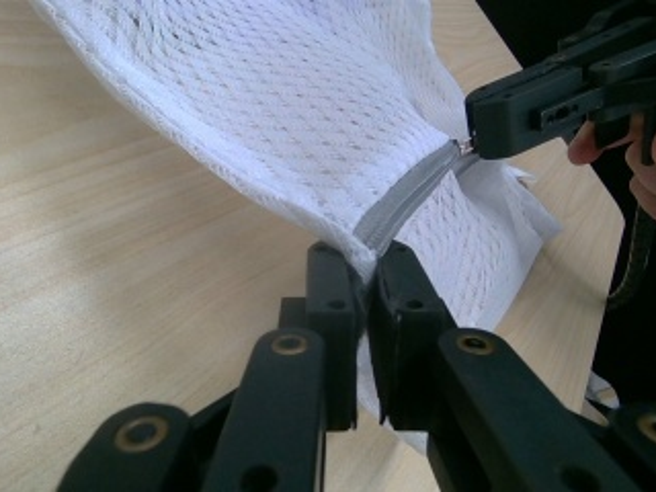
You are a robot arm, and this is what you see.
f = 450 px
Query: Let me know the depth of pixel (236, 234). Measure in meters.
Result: 0.164 meters
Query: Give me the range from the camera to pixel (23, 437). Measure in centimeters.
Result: 10.4 centimeters
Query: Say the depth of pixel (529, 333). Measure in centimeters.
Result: 28.4 centimeters
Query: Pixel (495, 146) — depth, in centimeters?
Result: 17.0 centimeters
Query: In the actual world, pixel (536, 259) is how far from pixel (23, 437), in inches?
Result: 12.6 inches
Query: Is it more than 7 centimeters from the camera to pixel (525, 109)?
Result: Yes
